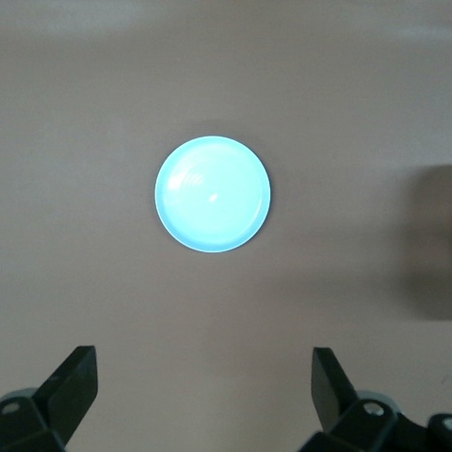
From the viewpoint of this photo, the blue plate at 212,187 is 60 cm away.
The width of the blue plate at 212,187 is 18 cm.
